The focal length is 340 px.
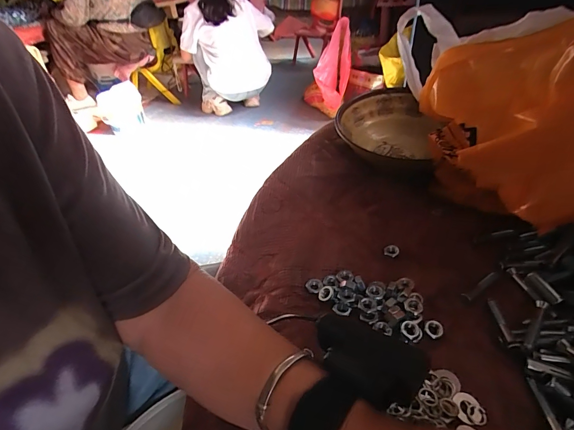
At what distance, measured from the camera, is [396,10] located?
2046mm

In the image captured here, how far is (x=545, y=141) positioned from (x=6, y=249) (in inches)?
14.17

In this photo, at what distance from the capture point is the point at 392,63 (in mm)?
1473

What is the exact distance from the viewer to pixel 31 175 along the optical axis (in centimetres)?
18.4

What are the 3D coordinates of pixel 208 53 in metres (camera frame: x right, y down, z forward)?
(-0.409, -0.846, 1.799)

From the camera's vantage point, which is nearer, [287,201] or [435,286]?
[435,286]

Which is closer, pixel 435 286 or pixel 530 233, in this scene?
pixel 435 286

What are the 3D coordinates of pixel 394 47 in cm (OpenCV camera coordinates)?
(45.8, -71.0, 142.7)

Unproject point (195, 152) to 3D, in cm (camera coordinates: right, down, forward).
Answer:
(-54.8, -37.7, 205.6)

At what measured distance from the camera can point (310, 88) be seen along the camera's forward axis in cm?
196.9

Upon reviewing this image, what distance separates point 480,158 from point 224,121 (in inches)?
69.76

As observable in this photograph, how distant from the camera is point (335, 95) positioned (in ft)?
5.225

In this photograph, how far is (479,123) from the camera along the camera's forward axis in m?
0.316

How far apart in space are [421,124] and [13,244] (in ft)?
1.672

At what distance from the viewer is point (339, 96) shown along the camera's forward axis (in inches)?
62.53

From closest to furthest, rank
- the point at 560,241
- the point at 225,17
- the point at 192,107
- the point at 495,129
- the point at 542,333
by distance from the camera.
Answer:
the point at 542,333
the point at 495,129
the point at 560,241
the point at 225,17
the point at 192,107

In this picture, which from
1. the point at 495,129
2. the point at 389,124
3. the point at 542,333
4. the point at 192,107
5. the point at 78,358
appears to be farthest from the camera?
the point at 192,107

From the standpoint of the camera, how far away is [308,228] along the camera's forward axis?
1.308 feet

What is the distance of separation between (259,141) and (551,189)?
1.673 meters

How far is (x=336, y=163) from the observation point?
1.556 ft

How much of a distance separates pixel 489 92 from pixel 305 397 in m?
0.292

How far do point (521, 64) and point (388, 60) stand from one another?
1361mm

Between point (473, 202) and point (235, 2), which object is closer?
point (473, 202)
